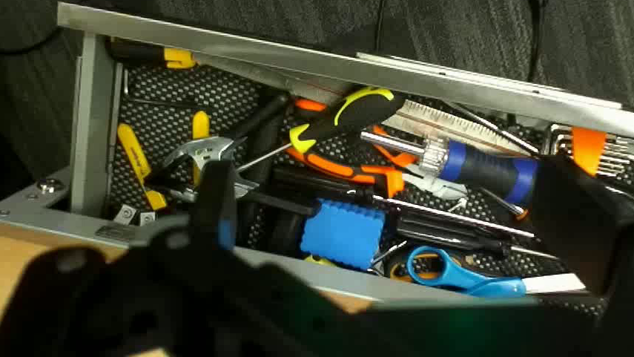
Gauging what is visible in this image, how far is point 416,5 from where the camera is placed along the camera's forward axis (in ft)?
3.474

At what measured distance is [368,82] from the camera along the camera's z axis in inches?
16.01

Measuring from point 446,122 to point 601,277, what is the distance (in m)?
0.331

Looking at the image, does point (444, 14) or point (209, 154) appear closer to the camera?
point (209, 154)

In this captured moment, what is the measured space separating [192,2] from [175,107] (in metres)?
0.737

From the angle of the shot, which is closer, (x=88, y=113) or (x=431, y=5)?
(x=88, y=113)

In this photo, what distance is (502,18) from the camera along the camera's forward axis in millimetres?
1044

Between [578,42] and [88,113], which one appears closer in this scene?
[88,113]

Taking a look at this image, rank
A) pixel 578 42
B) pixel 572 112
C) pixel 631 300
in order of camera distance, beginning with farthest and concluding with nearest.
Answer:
1. pixel 578 42
2. pixel 572 112
3. pixel 631 300

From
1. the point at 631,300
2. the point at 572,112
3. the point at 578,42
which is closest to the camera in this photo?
the point at 631,300

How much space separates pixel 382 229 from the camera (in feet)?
1.584

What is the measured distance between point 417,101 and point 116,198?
11.05 inches

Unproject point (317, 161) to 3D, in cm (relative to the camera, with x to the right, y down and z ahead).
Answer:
(0.0, -1.5, 47.0)

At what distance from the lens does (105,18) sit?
403 millimetres

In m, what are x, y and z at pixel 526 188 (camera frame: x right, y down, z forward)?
(0.176, 0.009, 0.459)

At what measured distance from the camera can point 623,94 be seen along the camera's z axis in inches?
40.55

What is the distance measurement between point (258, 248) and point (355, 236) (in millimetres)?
87

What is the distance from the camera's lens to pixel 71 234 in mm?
432

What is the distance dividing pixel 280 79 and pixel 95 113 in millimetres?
157

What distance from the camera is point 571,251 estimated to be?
0.459 feet

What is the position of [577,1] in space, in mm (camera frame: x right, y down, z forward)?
(480, -326, 1003)

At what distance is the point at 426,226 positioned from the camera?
490 mm

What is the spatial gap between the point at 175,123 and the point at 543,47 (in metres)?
0.810
